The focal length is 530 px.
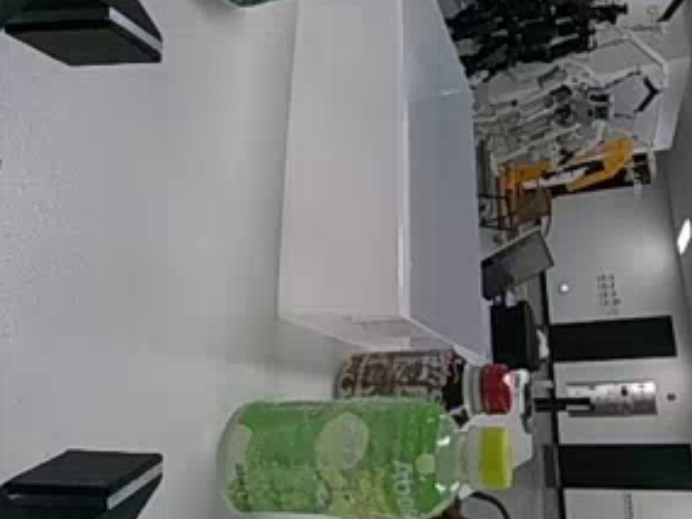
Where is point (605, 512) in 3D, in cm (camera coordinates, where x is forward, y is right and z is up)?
(703.9, 367.5, -361.3)

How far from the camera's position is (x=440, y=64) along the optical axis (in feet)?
1.927

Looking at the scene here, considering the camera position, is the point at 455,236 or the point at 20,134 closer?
the point at 20,134

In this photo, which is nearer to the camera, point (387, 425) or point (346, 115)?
point (387, 425)

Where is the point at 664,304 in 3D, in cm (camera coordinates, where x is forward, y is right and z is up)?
(656.8, 426.9, -60.9)

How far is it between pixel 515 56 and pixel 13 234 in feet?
11.030

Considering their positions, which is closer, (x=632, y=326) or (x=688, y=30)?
(x=688, y=30)

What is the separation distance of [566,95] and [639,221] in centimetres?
373.2

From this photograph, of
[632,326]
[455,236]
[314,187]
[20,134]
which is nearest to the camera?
[20,134]

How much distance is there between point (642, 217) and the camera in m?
6.708

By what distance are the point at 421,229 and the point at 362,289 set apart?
304mm

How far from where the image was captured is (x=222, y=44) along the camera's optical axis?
338mm

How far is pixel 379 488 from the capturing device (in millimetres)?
258

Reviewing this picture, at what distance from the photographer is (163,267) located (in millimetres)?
277

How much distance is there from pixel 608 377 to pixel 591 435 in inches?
35.33

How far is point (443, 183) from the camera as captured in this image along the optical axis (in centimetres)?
62.6

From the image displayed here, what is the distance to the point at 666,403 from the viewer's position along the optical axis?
21.635 ft

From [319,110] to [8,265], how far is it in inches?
9.39

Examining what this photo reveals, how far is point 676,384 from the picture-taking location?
6520 millimetres

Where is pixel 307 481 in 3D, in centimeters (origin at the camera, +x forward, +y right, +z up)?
(27.3, -1.9, -11.3)

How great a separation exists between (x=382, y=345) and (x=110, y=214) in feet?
0.876

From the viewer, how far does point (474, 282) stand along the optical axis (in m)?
0.577

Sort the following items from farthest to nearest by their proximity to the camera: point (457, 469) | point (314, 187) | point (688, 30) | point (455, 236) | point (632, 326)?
point (632, 326), point (688, 30), point (455, 236), point (314, 187), point (457, 469)
